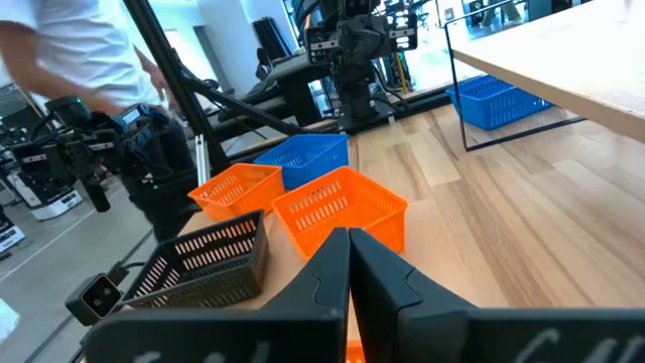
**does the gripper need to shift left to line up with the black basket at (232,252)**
Yes

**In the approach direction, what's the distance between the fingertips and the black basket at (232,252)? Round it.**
I'd say 28 cm.

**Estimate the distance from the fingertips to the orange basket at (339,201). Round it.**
Something like 34 cm.

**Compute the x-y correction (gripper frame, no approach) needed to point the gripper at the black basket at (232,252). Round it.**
It's 13 cm left and 18 cm down in the gripper's frame.

